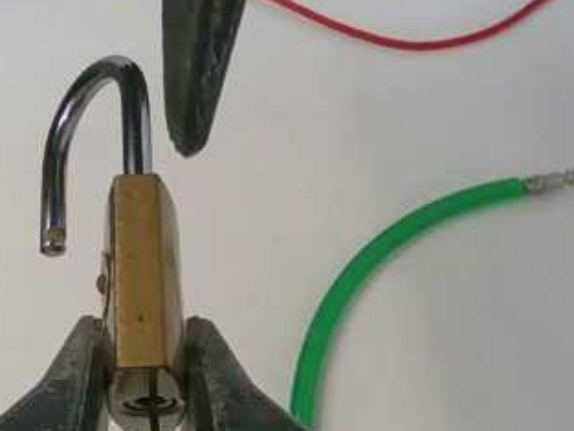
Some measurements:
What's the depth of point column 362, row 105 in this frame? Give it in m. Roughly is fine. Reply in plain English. The distance from the camera to point column 362, row 105 is 0.51 metres.
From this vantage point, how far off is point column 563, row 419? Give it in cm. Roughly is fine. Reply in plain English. The z-distance from the camera to point column 563, row 419 is 42 centimetres.
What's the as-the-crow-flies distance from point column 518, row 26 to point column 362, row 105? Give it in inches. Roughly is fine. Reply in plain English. Going straight from point column 518, row 26 to point column 362, row 105 covers 5 inches.
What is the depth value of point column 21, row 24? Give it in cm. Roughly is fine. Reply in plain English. The depth of point column 21, row 24 is 51 centimetres.
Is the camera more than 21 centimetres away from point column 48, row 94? Yes
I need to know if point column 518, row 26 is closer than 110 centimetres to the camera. Yes
